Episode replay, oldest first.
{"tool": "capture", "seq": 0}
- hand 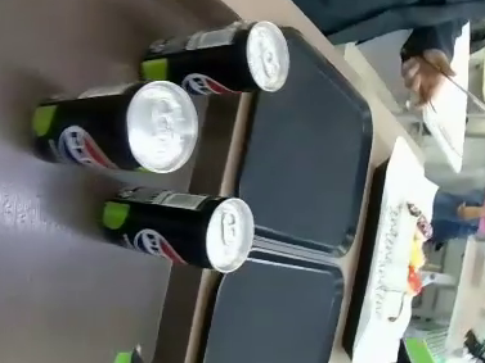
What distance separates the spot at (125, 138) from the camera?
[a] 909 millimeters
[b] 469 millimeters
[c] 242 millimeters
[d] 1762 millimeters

[c]

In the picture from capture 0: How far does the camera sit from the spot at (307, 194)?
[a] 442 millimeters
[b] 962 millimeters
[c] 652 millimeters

[c]

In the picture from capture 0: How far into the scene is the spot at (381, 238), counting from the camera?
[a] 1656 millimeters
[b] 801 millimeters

[b]

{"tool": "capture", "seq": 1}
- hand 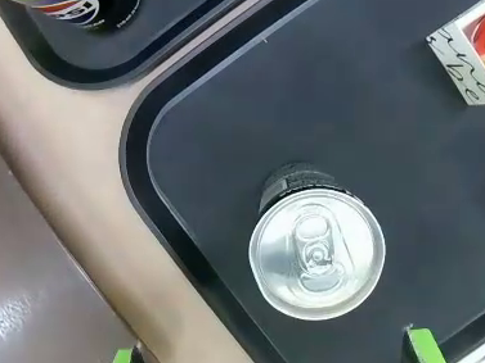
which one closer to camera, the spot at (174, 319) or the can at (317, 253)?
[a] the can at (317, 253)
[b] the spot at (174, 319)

[a]

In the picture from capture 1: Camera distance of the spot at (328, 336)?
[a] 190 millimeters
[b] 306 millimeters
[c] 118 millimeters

[b]

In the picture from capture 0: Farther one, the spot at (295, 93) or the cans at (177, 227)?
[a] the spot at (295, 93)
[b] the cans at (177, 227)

[a]

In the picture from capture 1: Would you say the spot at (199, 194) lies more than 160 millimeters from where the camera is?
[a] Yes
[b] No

[a]

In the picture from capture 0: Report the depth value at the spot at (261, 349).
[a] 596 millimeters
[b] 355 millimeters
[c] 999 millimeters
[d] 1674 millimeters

[a]

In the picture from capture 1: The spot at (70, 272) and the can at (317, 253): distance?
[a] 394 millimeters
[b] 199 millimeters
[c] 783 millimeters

[b]

